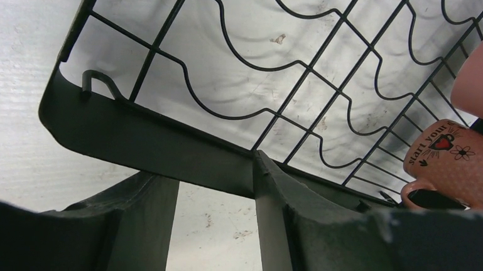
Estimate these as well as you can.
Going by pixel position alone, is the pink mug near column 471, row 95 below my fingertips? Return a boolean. False
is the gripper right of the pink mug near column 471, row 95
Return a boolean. False
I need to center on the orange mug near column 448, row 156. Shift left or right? Right
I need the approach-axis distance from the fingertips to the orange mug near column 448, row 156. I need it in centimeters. 5.2 centimeters
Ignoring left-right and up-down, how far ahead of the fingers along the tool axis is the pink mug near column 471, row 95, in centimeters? 8.5 centimeters
